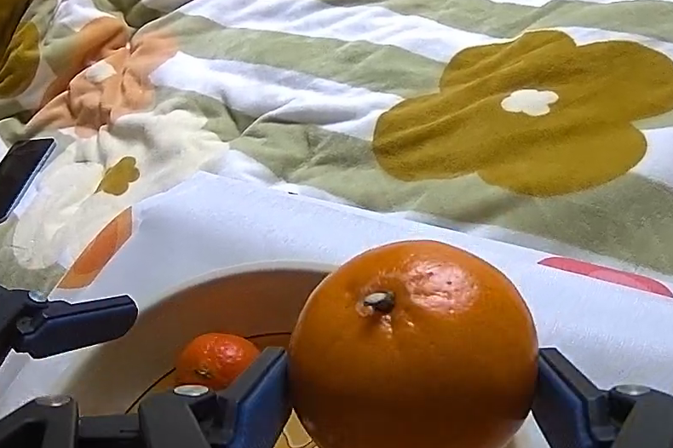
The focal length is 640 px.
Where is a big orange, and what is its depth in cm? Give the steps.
Location: (414, 345)
Endpoints: (289, 362), (536, 362)
Apparent size = 536 - 289 = 247 px
True size: about 4.9 cm
Distance from the camera = focal length * true size / apparent size = 640 * 4.9 / 247 = 12.7 cm
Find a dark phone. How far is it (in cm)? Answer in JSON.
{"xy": [7, 183], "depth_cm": 68.3}
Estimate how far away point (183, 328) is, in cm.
24.8
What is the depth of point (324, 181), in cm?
59.9
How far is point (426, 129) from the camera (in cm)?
60.0
